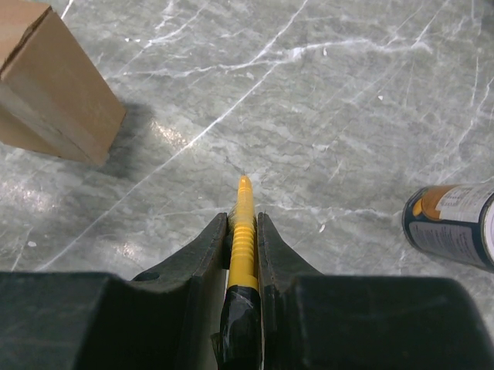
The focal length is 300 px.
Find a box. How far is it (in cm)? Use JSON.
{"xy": [54, 85], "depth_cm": 20.2}
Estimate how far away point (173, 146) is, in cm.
30.9
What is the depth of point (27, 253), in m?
0.297
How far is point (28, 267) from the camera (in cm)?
29.6
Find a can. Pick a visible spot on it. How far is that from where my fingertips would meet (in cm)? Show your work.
Where the fingertips would meet: at (241, 220), depth ≈ 14.9 cm
Can: at (455, 223), depth ≈ 23.9 cm
Ahead = object depth − fingertip depth = 23.9 − 14.9 = 9.0 cm
Right of the fingertips ≈ 16.7 cm
Down from the fingertips ≈ 1.3 cm
Straight-line distance = √(ahead² + right² + down²) = √(9.0² + 16.7² + 1.3²) = 19.0 cm
